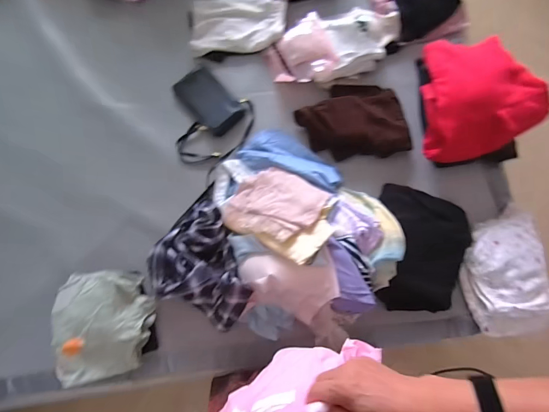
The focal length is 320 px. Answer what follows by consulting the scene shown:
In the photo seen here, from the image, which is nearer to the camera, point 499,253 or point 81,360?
point 81,360

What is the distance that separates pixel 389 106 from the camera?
0.836m

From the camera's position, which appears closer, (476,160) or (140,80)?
(476,160)

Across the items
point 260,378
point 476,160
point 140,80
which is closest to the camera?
point 260,378

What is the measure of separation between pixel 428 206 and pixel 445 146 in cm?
14.6

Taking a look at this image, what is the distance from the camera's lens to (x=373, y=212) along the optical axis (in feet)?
2.407

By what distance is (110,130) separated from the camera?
992mm

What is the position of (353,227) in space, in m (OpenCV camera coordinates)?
(0.173, 0.048, 0.708)

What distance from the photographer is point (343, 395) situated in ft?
1.128

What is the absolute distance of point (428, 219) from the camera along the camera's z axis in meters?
0.773

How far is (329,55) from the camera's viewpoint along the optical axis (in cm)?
83.5

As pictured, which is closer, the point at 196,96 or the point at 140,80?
the point at 196,96

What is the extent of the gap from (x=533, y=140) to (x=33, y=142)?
6.172ft

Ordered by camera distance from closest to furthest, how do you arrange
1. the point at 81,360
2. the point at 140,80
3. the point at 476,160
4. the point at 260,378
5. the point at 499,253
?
the point at 260,378 < the point at 81,360 < the point at 499,253 < the point at 476,160 < the point at 140,80

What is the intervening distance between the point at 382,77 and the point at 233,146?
0.483 metres

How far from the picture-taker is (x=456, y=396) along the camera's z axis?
0.316 metres

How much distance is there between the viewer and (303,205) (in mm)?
716

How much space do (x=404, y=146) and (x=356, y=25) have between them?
0.348m

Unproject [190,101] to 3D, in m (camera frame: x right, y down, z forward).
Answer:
(-0.222, -0.276, 0.851)

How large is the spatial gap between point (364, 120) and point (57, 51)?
0.876 m

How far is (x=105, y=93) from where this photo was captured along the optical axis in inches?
38.75

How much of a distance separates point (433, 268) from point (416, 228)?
0.334 feet

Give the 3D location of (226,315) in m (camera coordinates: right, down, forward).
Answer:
(-0.107, 0.243, 0.713)
